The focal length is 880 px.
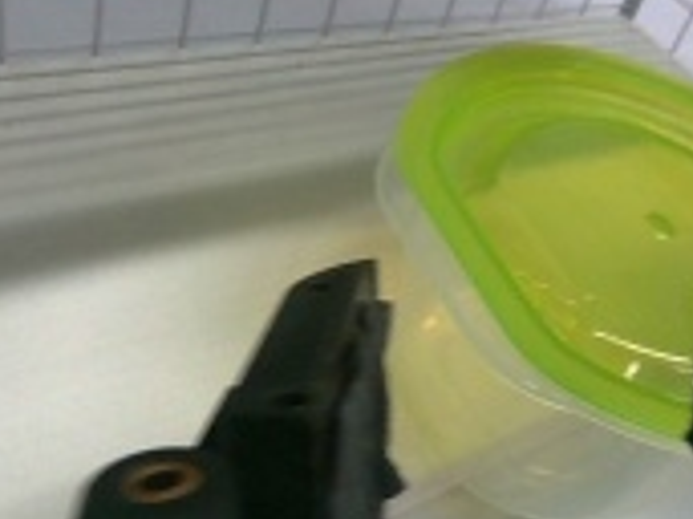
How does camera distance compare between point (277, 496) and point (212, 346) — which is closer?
point (277, 496)

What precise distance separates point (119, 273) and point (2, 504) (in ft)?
0.200

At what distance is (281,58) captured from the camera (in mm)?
287

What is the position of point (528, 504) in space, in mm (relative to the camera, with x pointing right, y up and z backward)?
(42, -57, -197)

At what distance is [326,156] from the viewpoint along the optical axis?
0.257 meters

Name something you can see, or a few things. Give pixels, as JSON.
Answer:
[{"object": "green lid", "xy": [626, 229]}]

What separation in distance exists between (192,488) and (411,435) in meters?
0.129

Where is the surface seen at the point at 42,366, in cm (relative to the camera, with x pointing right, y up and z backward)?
(-6.0, -2.2, -18.6)

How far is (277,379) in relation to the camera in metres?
0.079

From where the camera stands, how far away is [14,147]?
0.751 ft

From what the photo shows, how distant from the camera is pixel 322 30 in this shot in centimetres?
30.3

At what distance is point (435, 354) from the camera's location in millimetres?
211

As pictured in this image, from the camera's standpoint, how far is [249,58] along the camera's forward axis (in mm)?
282

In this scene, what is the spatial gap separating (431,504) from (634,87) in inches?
4.24

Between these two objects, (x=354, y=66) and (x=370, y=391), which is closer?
(x=370, y=391)

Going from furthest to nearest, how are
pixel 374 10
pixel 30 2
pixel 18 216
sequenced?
1. pixel 374 10
2. pixel 30 2
3. pixel 18 216

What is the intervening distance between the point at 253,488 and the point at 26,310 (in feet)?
0.440

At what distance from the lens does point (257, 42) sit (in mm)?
290
